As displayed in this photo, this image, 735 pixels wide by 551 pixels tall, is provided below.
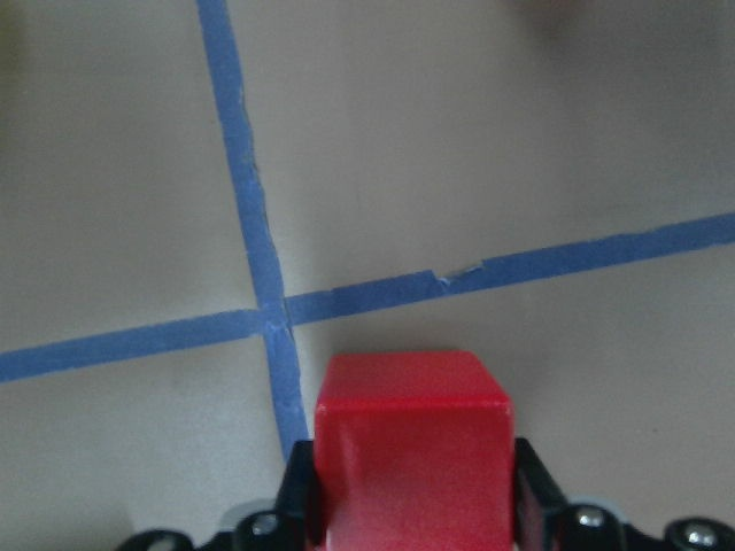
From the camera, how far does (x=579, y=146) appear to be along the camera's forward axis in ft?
0.57

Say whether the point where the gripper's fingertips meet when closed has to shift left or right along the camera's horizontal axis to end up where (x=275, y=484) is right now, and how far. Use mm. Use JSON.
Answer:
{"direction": "left", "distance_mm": 44}

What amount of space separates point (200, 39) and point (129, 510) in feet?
0.52

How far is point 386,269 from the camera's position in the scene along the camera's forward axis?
176mm

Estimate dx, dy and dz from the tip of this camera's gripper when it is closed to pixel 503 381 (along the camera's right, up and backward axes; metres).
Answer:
(0.033, 0.022, -0.020)

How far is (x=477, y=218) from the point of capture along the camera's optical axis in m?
0.17

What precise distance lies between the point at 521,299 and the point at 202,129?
0.12 metres

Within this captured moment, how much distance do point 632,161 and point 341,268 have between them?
0.330 feet

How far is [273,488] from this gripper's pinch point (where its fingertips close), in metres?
0.05

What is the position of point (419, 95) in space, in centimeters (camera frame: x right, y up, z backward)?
(1.6, 5.8, -17.1)

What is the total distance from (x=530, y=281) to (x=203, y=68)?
126 mm

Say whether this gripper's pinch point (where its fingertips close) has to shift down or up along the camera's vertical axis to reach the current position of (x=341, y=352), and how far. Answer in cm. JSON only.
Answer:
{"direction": "up", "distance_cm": 3.2}

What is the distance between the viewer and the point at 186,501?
18.4cm

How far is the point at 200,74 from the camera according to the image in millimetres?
170

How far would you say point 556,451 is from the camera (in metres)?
0.18

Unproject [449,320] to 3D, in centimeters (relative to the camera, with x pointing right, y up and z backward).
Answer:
(2.7, -1.5, -17.8)

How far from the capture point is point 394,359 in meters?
0.17

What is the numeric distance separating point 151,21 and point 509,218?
0.13 m

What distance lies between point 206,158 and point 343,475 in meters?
0.11

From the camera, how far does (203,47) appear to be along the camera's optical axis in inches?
6.66

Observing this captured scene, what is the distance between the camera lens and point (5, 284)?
0.578 ft

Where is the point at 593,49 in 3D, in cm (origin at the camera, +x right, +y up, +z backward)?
(7.1, 7.2, -17.0)
